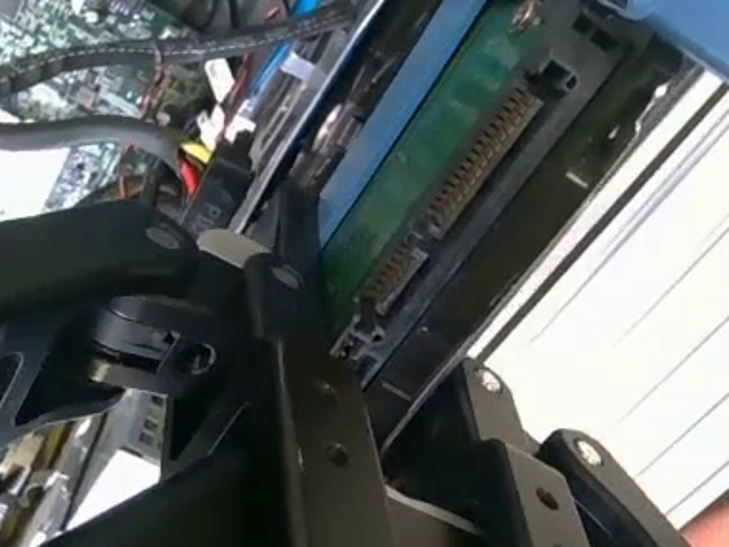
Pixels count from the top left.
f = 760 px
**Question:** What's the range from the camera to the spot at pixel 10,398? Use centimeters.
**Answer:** Roughly 9.4 cm.

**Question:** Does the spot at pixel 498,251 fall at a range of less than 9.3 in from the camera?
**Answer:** Yep.

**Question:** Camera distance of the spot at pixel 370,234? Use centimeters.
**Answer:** Roughly 13.3 cm.

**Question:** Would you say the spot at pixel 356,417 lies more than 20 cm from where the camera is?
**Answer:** Nope.

